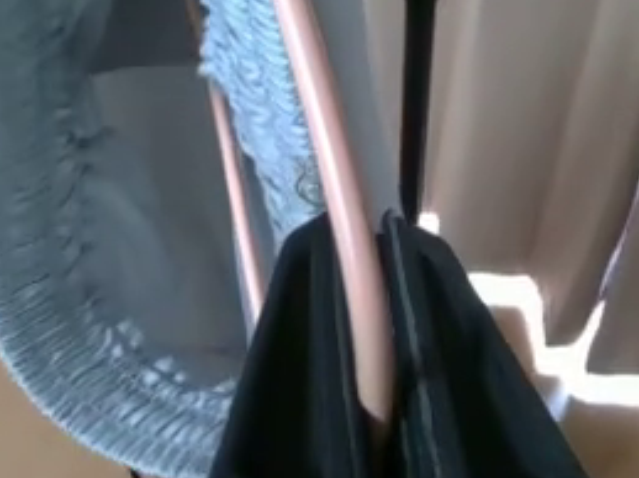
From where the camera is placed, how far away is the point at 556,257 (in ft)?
3.150

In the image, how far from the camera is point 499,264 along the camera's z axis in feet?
3.404

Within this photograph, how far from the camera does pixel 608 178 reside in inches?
32.02

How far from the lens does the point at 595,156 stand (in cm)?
80.2

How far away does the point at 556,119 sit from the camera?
796mm

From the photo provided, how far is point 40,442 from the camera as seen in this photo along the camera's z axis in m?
1.149
